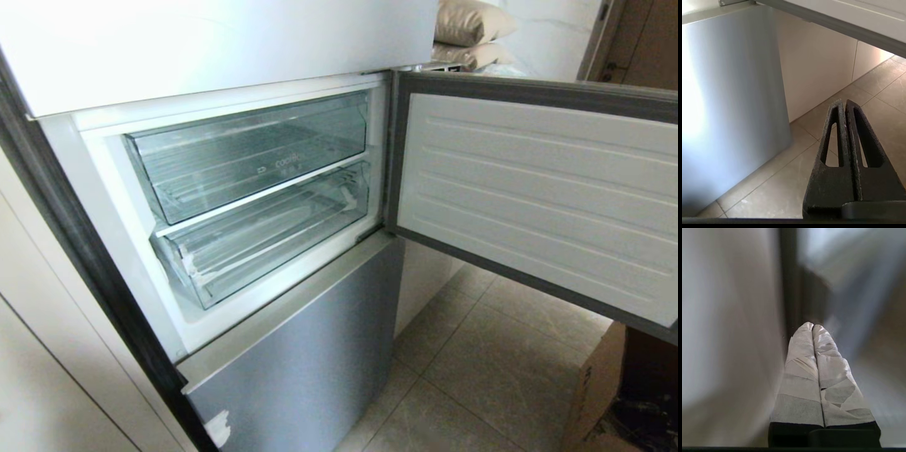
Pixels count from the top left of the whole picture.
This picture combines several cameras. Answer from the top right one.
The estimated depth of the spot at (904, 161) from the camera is 40 in.
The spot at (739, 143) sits 36 in from the camera.
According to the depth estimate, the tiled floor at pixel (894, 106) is 51 in from the camera.
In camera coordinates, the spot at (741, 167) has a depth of 39 in.
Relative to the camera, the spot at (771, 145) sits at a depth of 41 in.
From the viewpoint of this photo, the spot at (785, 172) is 42 in away.
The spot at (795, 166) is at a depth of 42 in.
